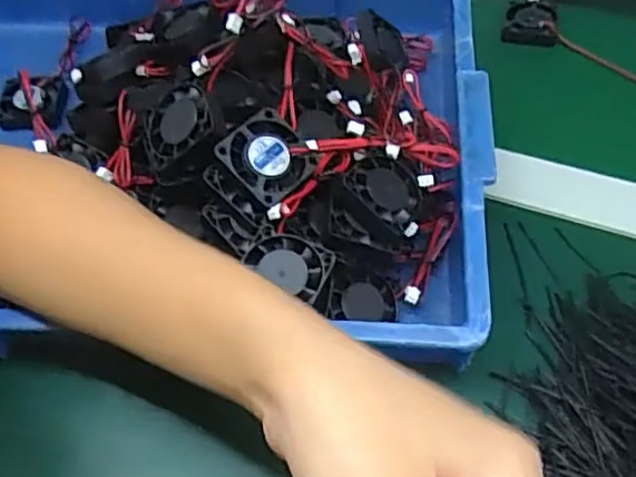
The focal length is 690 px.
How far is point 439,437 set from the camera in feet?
0.663

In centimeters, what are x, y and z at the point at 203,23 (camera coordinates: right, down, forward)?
(-6.4, -11.9, 38.6)

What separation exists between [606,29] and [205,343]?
45.5cm

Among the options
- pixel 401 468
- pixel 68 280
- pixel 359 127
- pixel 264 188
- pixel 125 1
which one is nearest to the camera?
pixel 401 468

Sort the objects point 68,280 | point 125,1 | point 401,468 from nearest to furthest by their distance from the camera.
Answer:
point 401,468, point 68,280, point 125,1

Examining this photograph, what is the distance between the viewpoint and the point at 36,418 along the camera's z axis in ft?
1.189

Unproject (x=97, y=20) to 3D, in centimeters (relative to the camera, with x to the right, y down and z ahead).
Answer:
(-16.7, -16.5, 52.7)

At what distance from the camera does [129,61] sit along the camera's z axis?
426mm

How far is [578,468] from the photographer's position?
31.0 centimetres

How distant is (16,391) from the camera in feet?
1.220

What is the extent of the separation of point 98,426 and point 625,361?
0.869 ft

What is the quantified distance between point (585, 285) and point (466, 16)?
0.200 meters

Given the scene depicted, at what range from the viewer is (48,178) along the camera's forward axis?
32.0 cm

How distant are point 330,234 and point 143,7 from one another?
0.912 feet

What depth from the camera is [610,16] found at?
54.3 cm

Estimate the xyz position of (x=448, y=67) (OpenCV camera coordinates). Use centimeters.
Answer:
(9.4, -12.3, 49.6)

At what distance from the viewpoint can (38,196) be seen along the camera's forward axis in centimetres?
30.7

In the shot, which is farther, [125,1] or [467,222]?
[125,1]

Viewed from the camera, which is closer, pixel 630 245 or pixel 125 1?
pixel 630 245

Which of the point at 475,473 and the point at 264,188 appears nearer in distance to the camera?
the point at 475,473

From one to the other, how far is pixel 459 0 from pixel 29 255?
33.2cm

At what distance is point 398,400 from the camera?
20.8 cm

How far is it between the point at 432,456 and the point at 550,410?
156mm
